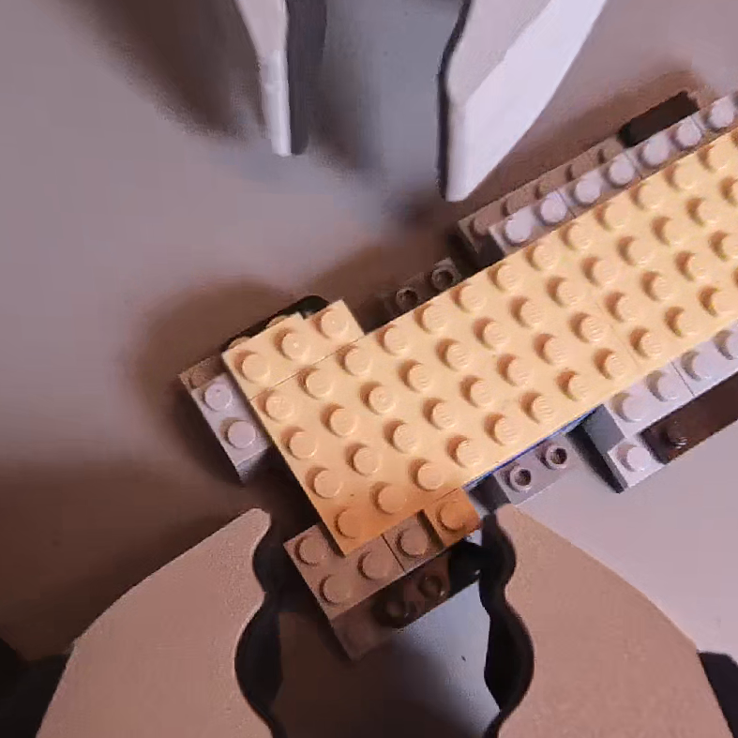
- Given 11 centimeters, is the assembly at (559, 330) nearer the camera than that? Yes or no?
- no
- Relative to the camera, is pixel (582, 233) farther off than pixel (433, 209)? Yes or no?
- no
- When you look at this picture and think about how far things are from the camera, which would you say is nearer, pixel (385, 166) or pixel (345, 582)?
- pixel (345, 582)
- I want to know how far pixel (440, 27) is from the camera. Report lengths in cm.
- 19.2 centimeters
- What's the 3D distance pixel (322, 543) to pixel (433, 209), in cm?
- 8.1 centimeters
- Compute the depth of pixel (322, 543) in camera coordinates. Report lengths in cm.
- 12.7 centimeters
